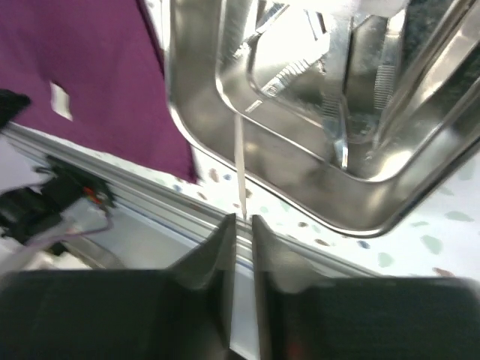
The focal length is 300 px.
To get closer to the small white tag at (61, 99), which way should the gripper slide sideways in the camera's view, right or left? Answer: Left.
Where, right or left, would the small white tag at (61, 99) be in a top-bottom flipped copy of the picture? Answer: Left.
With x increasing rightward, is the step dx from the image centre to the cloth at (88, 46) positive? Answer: No.
